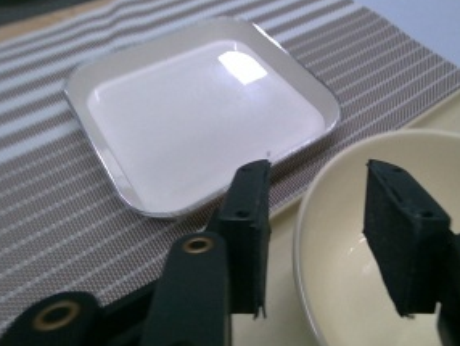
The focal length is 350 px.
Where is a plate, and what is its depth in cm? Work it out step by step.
Position in the image: (197, 103)
Edges: (99, 158), (289, 56)
Span in pixels = √((289 − 99)² + (158 − 56)²) = 216 px
True span ≈ 15.2 cm
Distance from the camera = focal length × true span ÷ span in pixels = 350 × 15.2 ÷ 216 = 24.6 cm
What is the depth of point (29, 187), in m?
0.204
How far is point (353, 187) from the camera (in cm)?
16.3
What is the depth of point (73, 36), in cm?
29.4
